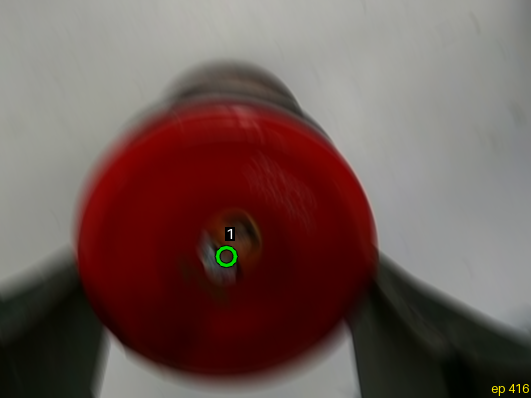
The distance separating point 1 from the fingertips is 3.9 centimeters.
